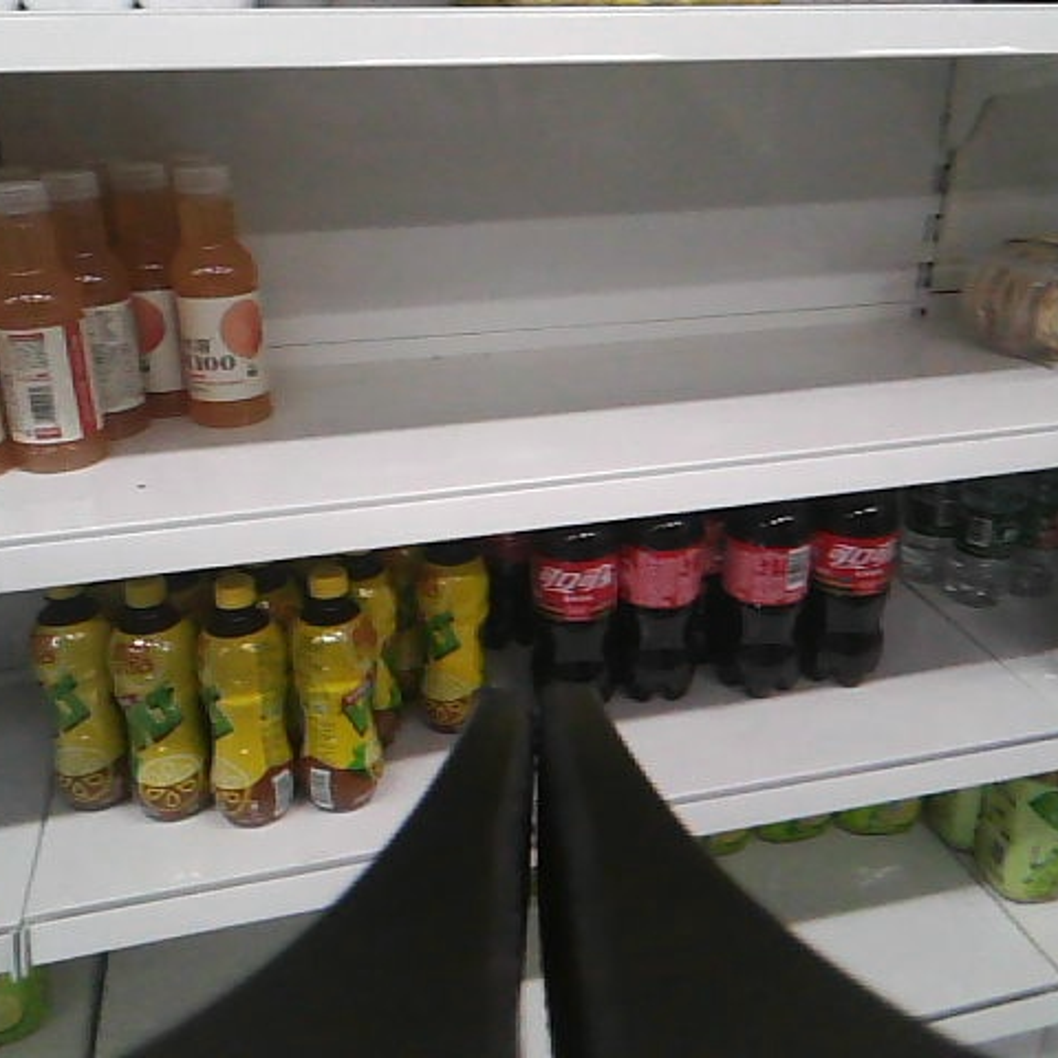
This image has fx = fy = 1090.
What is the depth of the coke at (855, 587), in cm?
100.3
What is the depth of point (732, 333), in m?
1.092
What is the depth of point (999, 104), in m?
1.083
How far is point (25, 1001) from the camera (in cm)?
97.9
